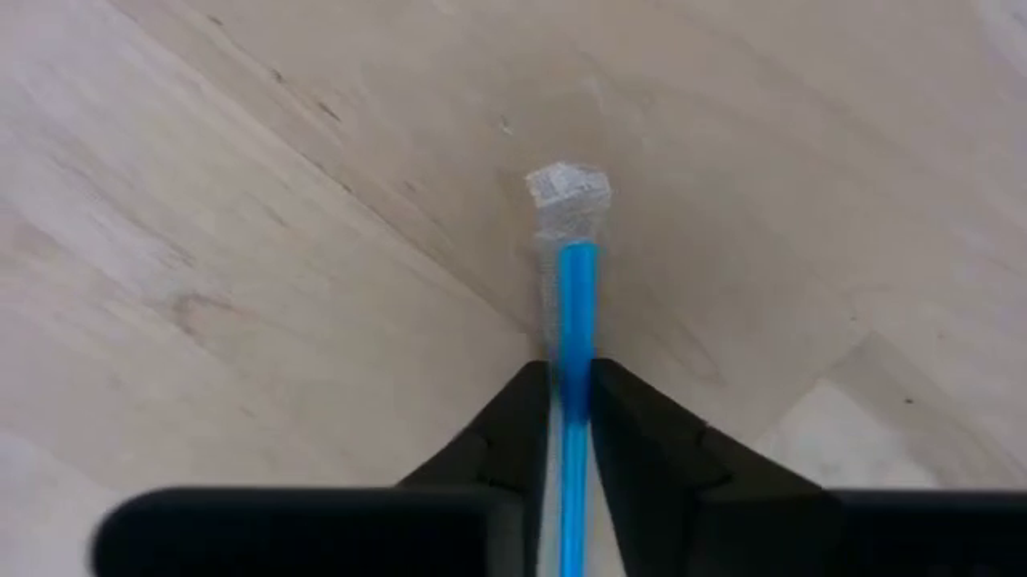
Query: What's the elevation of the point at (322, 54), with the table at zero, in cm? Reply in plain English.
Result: Its height is 0.0 cm.
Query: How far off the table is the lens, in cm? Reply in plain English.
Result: The camera is at 9.5 cm.
